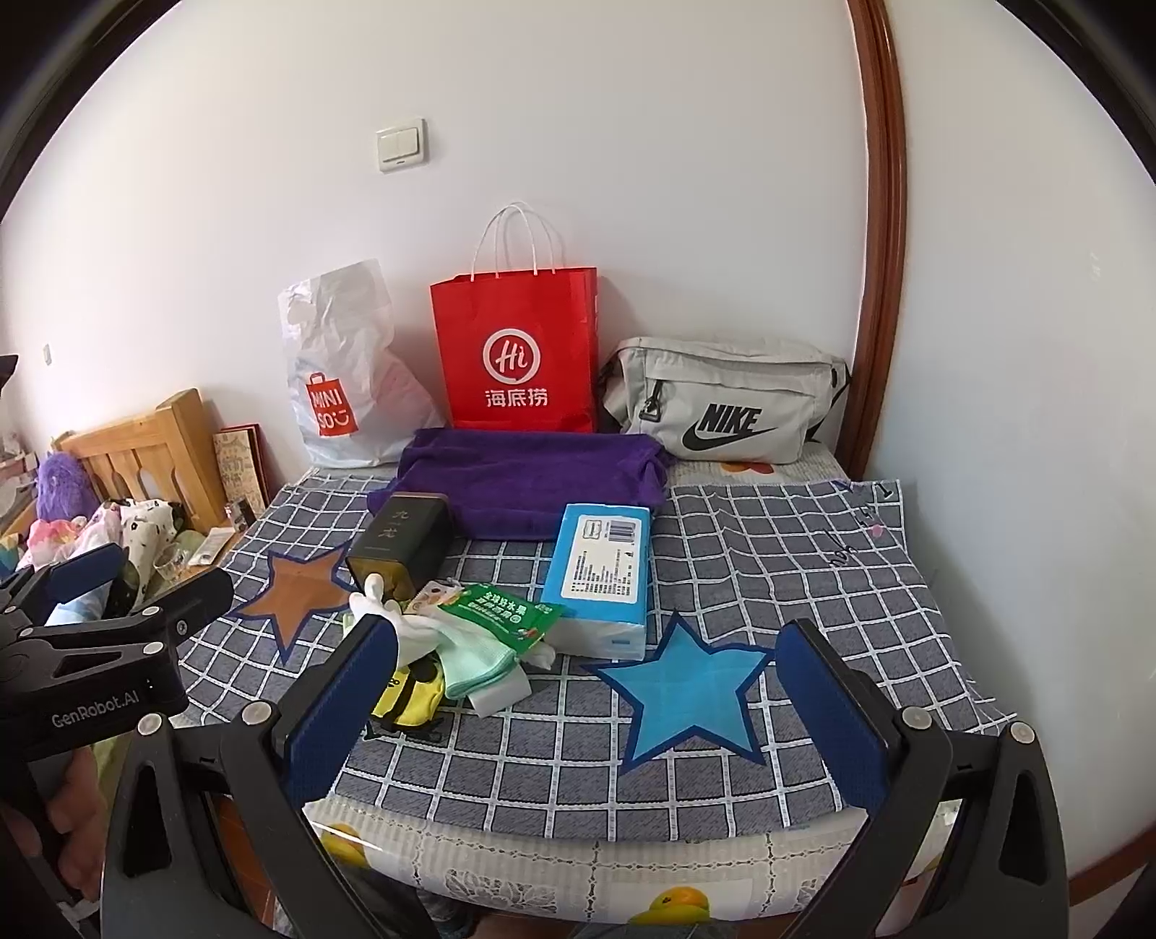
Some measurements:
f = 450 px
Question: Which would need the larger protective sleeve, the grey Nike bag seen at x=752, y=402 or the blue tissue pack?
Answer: The grey Nike bag

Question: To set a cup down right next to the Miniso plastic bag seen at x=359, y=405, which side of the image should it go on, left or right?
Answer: Left

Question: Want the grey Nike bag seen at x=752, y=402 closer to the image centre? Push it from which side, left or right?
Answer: Right

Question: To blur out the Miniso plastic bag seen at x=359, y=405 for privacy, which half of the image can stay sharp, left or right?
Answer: Right

